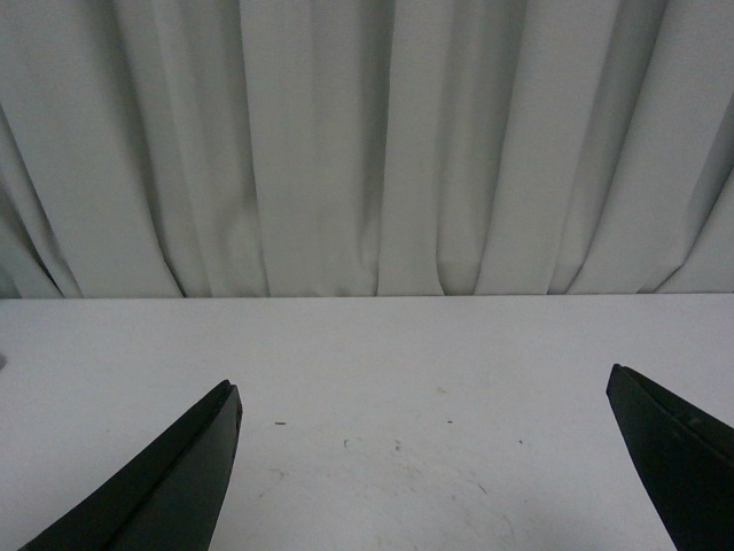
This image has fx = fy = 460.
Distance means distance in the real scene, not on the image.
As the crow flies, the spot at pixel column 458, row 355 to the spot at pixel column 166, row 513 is 458 mm.
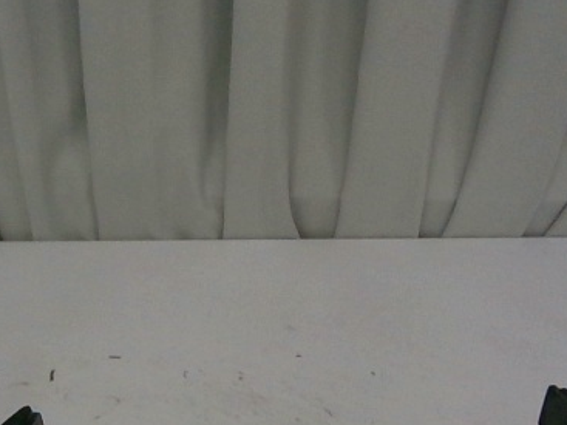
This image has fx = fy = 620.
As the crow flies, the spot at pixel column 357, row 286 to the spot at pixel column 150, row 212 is 227 mm.
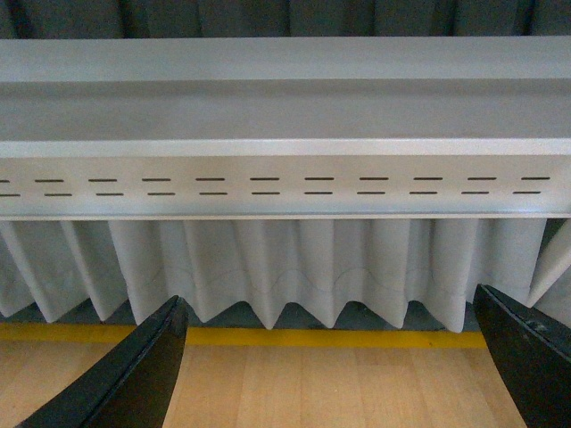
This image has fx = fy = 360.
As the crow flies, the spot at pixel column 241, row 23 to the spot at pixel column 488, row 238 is 621 mm.
